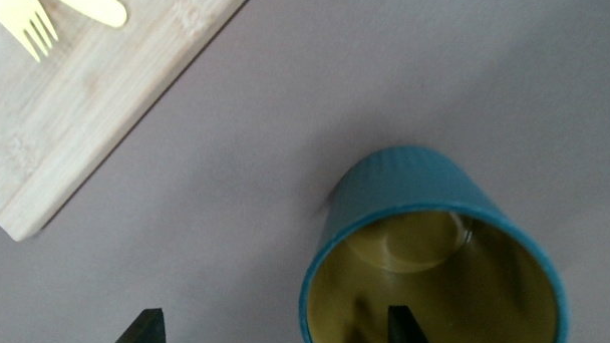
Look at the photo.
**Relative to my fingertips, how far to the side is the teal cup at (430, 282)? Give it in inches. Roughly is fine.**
Right by 3 in

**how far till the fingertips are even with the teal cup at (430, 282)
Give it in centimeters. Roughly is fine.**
4 cm

